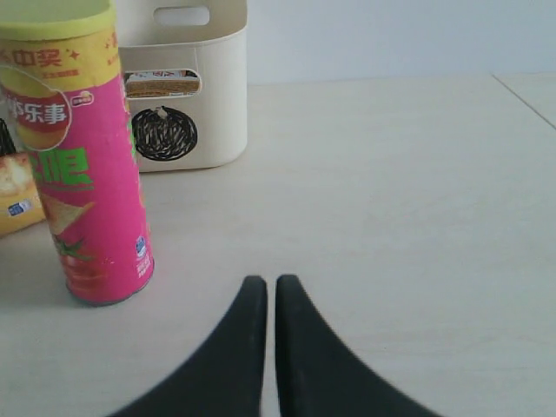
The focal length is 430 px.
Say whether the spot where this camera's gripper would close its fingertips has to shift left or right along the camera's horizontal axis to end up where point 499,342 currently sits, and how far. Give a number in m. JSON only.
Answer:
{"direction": "right", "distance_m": 0.151}

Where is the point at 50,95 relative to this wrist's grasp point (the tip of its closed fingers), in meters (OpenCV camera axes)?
(-0.120, -0.082, 0.110)

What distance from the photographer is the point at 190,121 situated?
0.429 metres

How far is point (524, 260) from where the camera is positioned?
349 mm

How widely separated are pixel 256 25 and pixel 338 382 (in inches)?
23.63

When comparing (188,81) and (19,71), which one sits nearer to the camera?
(19,71)

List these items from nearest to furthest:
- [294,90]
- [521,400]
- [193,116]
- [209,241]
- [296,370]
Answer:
1. [296,370]
2. [521,400]
3. [209,241]
4. [193,116]
5. [294,90]

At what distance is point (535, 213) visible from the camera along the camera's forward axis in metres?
0.394

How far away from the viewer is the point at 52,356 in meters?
0.294

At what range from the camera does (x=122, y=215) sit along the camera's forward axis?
297 millimetres

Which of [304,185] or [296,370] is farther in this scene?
[304,185]

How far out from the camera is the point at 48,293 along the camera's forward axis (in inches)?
13.39

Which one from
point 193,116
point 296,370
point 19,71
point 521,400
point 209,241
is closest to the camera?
point 296,370

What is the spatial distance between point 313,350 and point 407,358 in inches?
9.20

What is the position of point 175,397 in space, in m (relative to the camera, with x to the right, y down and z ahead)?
(-0.015, 0.031, 0.064)

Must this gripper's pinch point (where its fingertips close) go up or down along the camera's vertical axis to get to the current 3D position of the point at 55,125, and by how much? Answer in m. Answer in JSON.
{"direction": "up", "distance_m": 0.068}

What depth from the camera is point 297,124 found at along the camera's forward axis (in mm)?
549

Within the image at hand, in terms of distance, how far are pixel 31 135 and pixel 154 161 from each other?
0.697 ft

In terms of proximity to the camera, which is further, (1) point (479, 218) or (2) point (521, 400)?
(1) point (479, 218)

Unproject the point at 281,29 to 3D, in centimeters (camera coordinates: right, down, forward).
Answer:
(0.6, -22.8, 61.1)

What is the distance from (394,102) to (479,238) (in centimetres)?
27.1

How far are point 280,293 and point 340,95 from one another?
0.538 meters

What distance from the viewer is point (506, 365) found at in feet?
0.910

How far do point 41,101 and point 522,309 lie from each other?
0.340m

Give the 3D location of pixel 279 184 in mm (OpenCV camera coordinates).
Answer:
(3, -6, 445)

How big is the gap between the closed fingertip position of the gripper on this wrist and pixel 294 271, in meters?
0.230

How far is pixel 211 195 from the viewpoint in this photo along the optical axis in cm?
43.4
